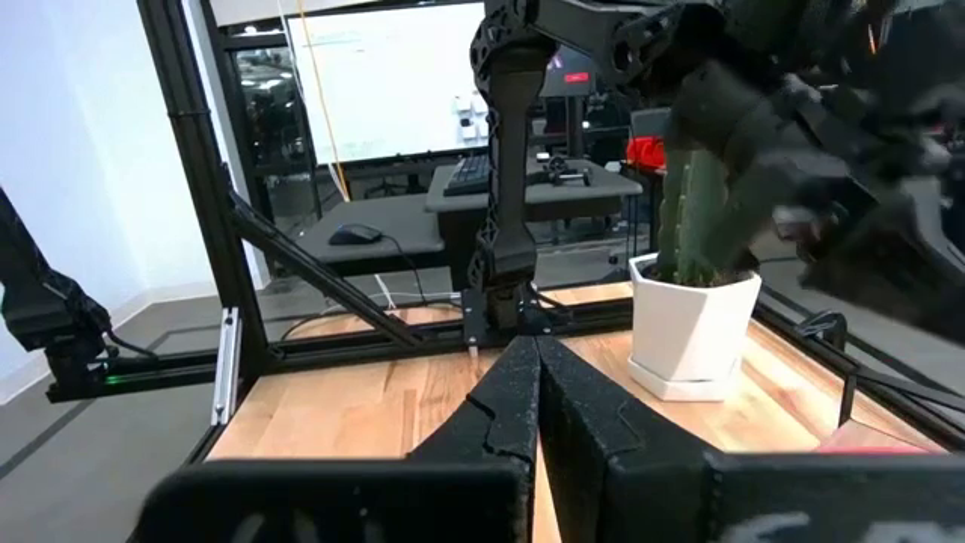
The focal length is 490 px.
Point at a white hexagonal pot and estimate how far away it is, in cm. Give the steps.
Pixel: (691, 322)
Edges: (634, 321), (744, 344)
Size in pixels = √((744 − 634)² + (344 − 321)²) = 112 px
Physical size ≈ 12.2 cm
Distance = focal length × physical size / size in pixels = 490 × 12.2 / 112 = 53.4 cm
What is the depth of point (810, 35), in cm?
23.5
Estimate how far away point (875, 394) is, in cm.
53.0
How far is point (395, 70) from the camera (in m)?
3.204
